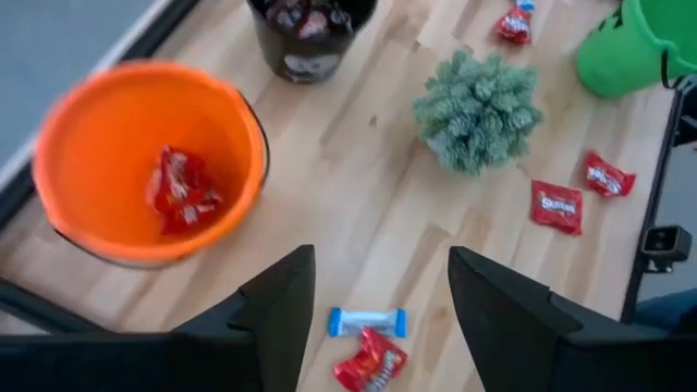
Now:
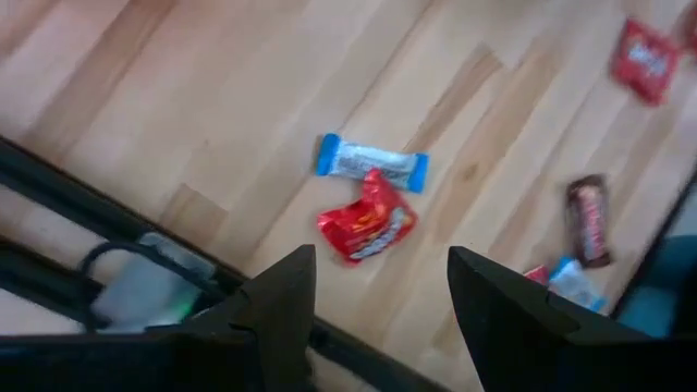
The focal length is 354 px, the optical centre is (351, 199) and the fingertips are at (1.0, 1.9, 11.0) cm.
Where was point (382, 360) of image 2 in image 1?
out of view
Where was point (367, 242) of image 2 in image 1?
[370, 381]
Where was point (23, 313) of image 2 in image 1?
out of view
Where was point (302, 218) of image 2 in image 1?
[322, 370]
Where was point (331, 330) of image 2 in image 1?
out of view
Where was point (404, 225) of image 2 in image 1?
[396, 364]
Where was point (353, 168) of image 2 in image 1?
[353, 328]
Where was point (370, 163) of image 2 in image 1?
[363, 323]
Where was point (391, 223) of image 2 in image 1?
[385, 364]
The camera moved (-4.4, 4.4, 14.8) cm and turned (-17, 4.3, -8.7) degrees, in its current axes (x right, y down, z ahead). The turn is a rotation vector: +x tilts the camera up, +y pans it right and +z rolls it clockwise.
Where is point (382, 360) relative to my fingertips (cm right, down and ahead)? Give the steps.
Same point in image 1: out of view, so can't triangulate
Depth ≈ 30.3 cm
Right of the camera = (x - centre x) · depth / focal length = (382 - 351) · 30.3 / 354 = 2.7 cm
Down from the camera = (y - centre y) · depth / focal length = (360 - 199) · 30.3 / 354 = 13.8 cm
Offset = (right, down, depth) - fingertips = (2.7, 13.8, 30.3) - (1.0, 1.9, 11.0) = (1.7, 11.9, 19.3) cm
Is that point where the fingertips would close? no
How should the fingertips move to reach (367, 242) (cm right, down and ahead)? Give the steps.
Same point in image 1: (370, 381)
Lens distortion: small
Without the rotation = (370, 381) rotated by (17, -4.3, 8.7) degrees = (325, 262)
Parallax in x = 325 - 367 = -42 px
Pixels from centre = 325 - 351 = -26 px
Depth = (focal length · move right - pixels from centre · move ahead) / parallax = (354 · (-4.4) - (-26) · 14.8) / (-42) = (-1557.6 - (-384.8)) / (-42) = -1172.8 / (-42) = 27.9 cm
Right of the camera = (x - centre x) · depth / focal length = (367 - 351) · 27.9 / 354 = 1.3 cm
Down from the camera = (y - centre y) · depth / focal length = (242 - 199) · 27.9 / 354 = 3.4 cm
Offset = (right, down, depth) - fingertips = (1.3, 3.4, 27.9) - (1.0, 1.9, 11.0) = (0.3, 1.5, 16.9) cm
Is that point where the fingertips would close? no
